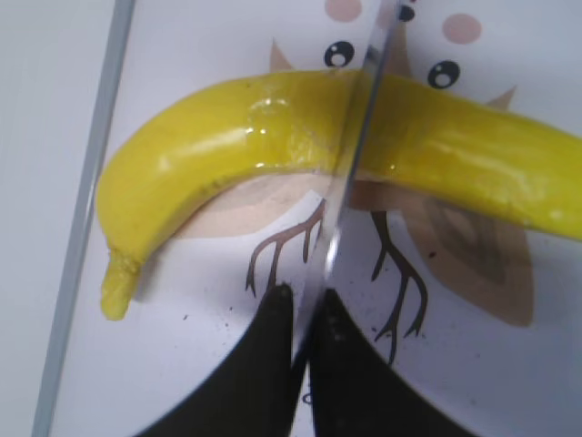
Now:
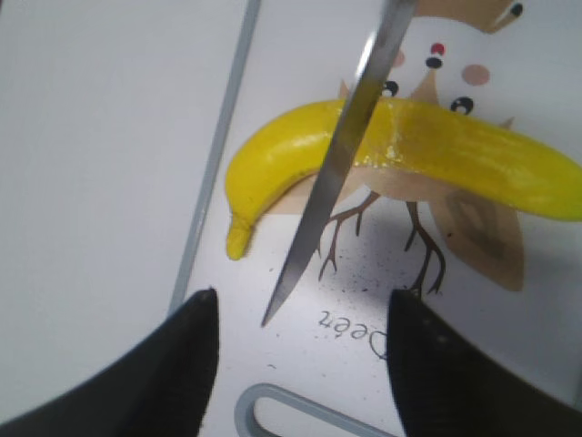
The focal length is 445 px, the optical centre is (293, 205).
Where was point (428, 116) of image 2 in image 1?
[403, 91]
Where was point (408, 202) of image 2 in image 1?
[374, 212]
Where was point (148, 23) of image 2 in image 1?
out of view
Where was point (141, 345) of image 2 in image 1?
on the gripper
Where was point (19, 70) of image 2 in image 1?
out of view
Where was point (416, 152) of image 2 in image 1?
[387, 148]
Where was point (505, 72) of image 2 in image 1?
[501, 21]
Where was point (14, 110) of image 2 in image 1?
out of view
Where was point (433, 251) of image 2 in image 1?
[410, 279]
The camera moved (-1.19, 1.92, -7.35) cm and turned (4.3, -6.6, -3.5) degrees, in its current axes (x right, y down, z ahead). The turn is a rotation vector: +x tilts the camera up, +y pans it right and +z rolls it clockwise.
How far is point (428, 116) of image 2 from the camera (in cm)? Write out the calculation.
Same point in image 1: (403, 91)
Lens distortion: small
Corrected for the turn = (403, 91) rotated by (-4.3, 6.6, 3.5) degrees = (463, 131)
Disparity in x = 463 - 428 = 35 px
Pixels from centre = 463 - 293 = 170 px
Depth = (focal length · move right - pixels from centre · move ahead) / disparity = (445 · (-1.19) - 170 · (-7.35)) / 35 = (-529.55 - (-1249.5)) / 35 = 719.95 / 35 = 20.6 cm
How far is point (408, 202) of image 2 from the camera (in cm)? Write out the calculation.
Same point in image 1: (374, 212)
Lens distortion: small
Corrected for the turn = (374, 212) rotated by (-4.3, 6.6, 3.5) degrees = (427, 253)
Disparity in y = 253 - 202 = 51 px
Pixels from centre = 253 - 205 = 48 px
Depth = (focal length · move down - pixels from centre · move ahead) / disparity = (445 · 1.92 - 48 · (-7.35)) / 51 = (854.4 - (-352.8)) / 51 = 1207.2 / 51 = 23.7 cm
